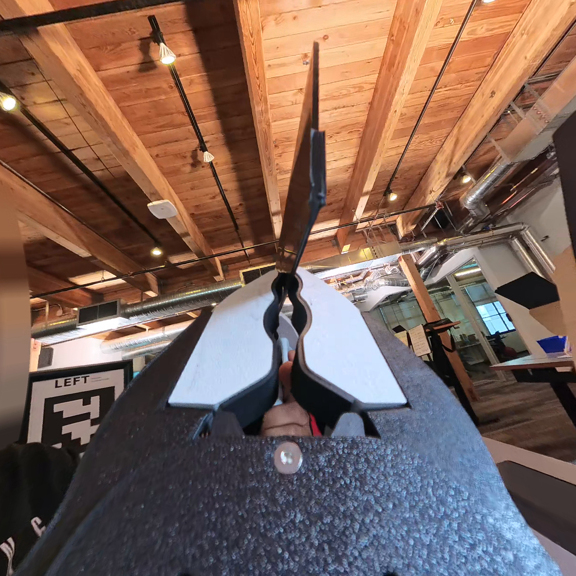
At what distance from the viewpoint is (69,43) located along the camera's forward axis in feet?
5.241

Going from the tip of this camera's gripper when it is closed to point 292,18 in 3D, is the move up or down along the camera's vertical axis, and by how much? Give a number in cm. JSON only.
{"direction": "up", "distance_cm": 202.9}

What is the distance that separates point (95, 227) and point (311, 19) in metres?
3.332

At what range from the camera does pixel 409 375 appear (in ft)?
0.230

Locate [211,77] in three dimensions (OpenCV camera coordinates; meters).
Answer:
(-0.648, -1.769, 2.034)

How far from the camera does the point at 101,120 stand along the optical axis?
5.966 ft

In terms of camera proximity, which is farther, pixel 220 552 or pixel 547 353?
pixel 547 353

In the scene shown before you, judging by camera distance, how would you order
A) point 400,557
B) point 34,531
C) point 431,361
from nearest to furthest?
point 400,557, point 34,531, point 431,361

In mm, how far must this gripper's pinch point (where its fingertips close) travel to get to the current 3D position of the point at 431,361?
3864

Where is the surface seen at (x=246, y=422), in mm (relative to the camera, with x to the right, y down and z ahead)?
(-12, 40, 72)

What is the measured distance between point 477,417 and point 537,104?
137.55 inches

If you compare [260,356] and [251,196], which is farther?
[251,196]

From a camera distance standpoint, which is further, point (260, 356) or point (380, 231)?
point (380, 231)

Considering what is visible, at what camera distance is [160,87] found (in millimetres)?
2011

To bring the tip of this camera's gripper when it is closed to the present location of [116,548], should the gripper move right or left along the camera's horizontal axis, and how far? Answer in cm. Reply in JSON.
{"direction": "left", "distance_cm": 2.7}

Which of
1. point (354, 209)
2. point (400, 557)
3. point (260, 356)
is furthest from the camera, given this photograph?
point (354, 209)

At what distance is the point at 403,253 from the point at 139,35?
4289mm

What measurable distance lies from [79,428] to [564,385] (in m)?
2.860

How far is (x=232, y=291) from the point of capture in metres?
4.162

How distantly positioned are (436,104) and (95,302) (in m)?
6.147

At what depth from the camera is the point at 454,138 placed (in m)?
3.125

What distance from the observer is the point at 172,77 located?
1973mm

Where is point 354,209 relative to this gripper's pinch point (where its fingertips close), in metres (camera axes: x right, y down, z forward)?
(1.020, -1.191, 3.565)

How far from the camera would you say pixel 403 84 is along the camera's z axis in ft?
6.864

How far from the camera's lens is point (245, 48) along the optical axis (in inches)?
63.61

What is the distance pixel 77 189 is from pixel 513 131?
4.851 m

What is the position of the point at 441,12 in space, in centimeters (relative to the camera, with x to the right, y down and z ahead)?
(128.0, -229.8, 201.6)
